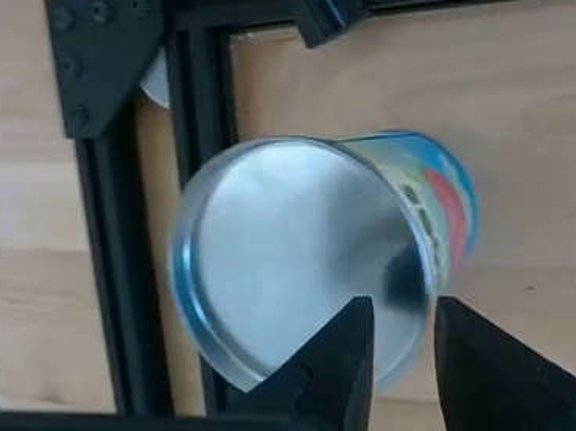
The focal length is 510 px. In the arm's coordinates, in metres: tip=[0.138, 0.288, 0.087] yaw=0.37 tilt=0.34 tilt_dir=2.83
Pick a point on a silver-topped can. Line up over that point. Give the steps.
Silver-topped can: pixel (321, 220)
Spot straight below the gripper: (408, 305)
Gap right in the picture ≈ -0.020 m
Gap up in the picture ≈ 0.020 m
Picture right, in the arm's axes = (cos(yaw), sin(yaw)) = (cos(0.37), sin(0.37)) = (0.932, 0.362)
Picture up, in the arm's axes = (-sin(yaw), cos(yaw)) = (-0.362, 0.932)
Move = gap right × picture right + gap up × picture up = -0.020 × (0.932, 0.362) + 0.020 × (-0.362, 0.932) = (-0.026, 0.011) m
New position = tip + move = (0.138, 0.288) + (-0.026, 0.011) = (0.112, 0.299) m
Distance to move = √((-0.026)² + 0.011²) = 0.028 m
Already lined up (within 0.02 m)? 0.028 ≥ 0.02, so no
